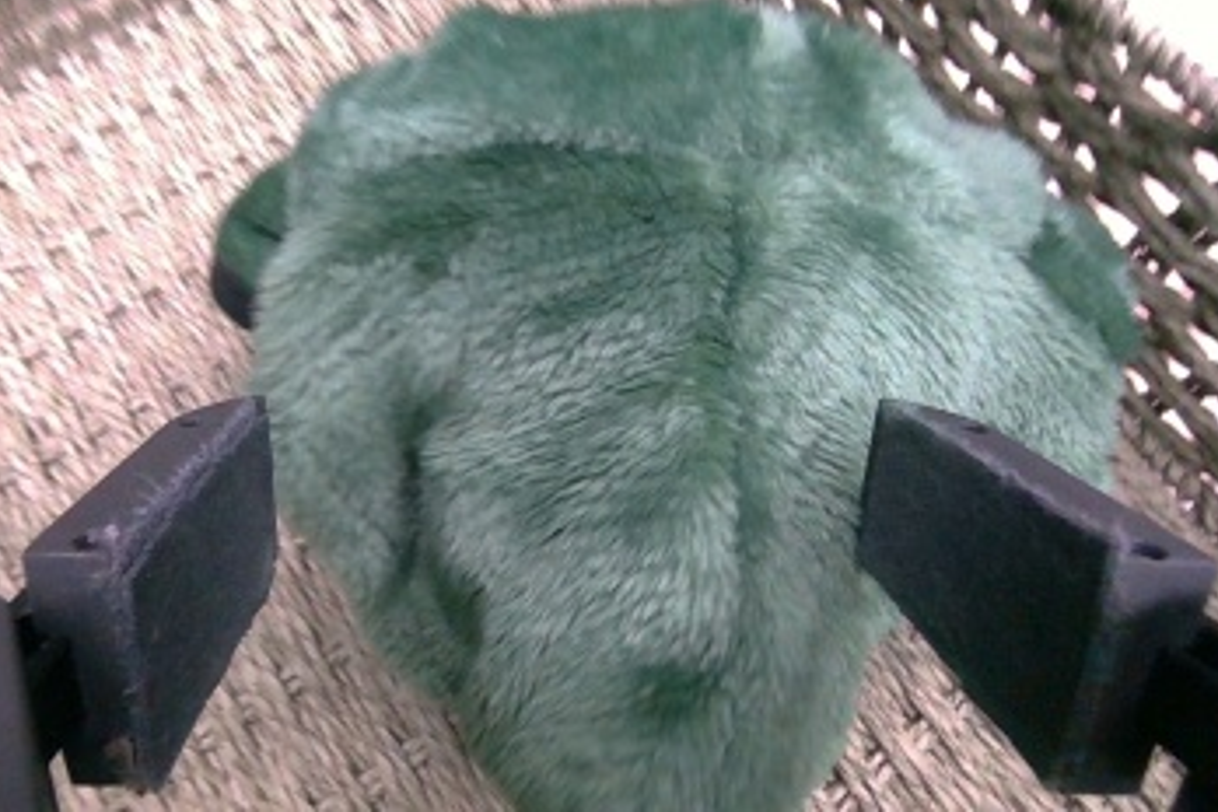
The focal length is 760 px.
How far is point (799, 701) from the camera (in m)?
0.103
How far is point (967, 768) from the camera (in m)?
0.157
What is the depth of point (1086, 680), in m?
0.064
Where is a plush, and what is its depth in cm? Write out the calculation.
Location: (631, 232)
Endpoints: (350, 78), (853, 555)
Size in pixels = √((853 − 350)² + (555 − 78)²) = 693 px
True size ≈ 10.6 cm
Distance = focal length × true size ÷ size in pixels = 760 × 10.6 ÷ 693 = 11.6 cm
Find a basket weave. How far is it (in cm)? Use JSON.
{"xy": [22, 120], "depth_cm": 20.8}
